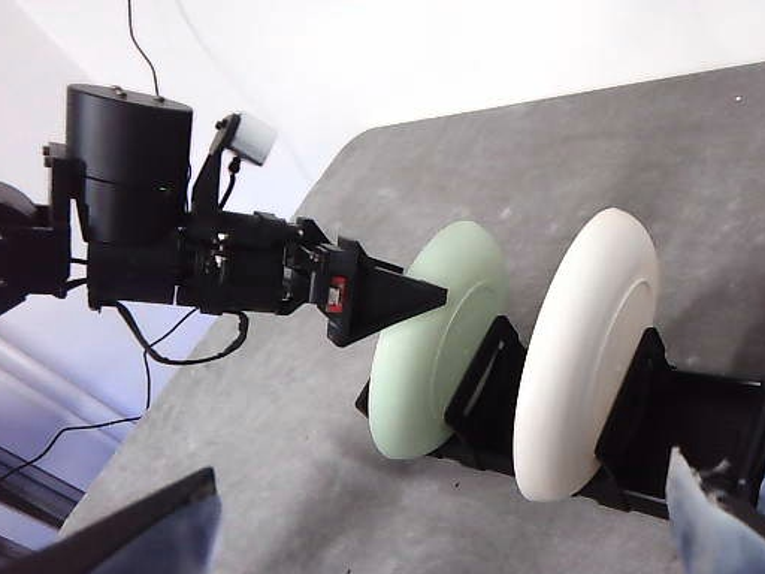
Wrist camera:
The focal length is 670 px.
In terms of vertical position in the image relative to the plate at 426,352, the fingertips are further down.
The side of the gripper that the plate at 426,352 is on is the left.
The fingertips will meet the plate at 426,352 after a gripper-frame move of 0.6 inches left, 3.7 inches down and 12.7 inches forward.
